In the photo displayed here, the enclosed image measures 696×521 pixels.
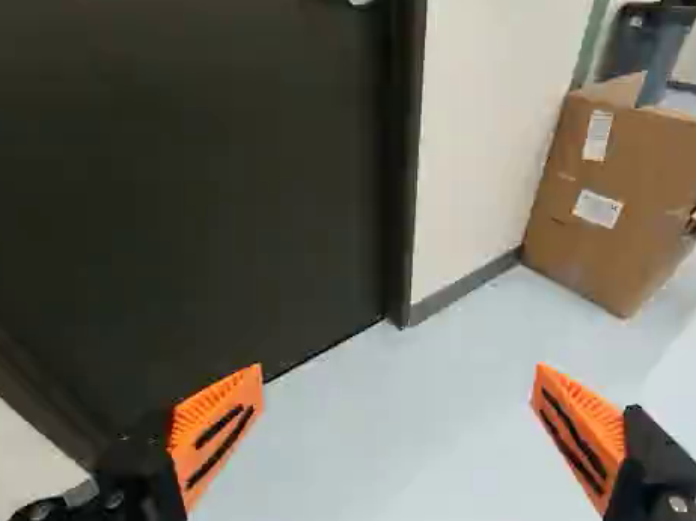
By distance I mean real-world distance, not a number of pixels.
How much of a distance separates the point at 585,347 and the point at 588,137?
70.9 cm

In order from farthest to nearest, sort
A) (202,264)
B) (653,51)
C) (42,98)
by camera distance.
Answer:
(653,51), (202,264), (42,98)

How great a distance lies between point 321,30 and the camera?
0.766 m

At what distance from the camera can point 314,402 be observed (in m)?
1.043

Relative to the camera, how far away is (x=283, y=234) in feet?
3.104

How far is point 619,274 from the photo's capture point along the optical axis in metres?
1.186

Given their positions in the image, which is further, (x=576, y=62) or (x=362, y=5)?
(x=576, y=62)

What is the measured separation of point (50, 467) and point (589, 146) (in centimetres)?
171.0

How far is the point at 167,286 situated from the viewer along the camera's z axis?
2.789ft

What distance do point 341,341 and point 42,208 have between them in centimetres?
82.9

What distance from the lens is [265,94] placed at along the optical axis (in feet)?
2.558

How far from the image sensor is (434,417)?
973mm

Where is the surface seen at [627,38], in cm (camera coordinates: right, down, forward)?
(238.6, -190.5, 294.3)

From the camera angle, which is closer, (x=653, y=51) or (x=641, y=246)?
(x=641, y=246)

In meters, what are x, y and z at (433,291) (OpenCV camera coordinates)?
(0.313, 0.114, 1.287)

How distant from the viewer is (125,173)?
730 millimetres

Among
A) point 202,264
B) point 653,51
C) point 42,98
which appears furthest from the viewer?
point 653,51

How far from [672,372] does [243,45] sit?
1482mm

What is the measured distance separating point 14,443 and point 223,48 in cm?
86.7

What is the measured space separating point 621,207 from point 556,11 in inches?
24.58

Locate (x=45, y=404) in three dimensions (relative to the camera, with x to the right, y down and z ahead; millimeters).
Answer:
(-586, 283, 738)

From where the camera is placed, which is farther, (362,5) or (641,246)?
(641,246)

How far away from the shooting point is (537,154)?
49.17 inches
